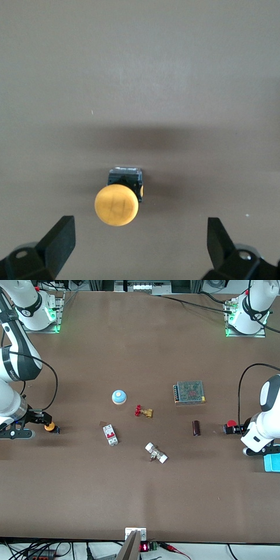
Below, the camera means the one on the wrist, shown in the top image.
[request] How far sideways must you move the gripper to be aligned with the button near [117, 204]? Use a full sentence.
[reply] The TCP must translate sideways to align with the button near [117, 204], by 1.0 inches to the left.
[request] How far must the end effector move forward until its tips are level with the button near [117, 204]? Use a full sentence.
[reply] Only counting the approach direction, the button near [117, 204] is forward of the fingertip plane by 1.3 inches.
